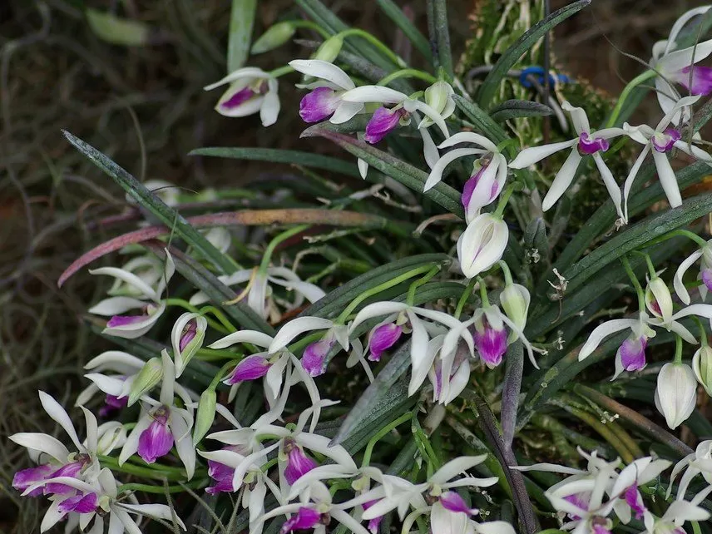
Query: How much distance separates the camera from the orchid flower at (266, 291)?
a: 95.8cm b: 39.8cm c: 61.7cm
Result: b: 39.8cm
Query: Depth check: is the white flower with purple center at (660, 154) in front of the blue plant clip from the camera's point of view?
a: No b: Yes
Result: b: Yes
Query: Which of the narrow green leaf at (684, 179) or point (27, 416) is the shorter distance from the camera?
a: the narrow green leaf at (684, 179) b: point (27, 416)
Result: a: the narrow green leaf at (684, 179)
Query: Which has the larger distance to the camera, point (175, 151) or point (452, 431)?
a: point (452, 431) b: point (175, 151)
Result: b: point (175, 151)
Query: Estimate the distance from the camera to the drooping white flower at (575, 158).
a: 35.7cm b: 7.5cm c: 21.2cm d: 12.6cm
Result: a: 35.7cm
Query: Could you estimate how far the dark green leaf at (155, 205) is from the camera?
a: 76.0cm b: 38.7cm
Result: b: 38.7cm
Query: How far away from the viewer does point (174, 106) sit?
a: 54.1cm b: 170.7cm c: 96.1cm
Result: a: 54.1cm
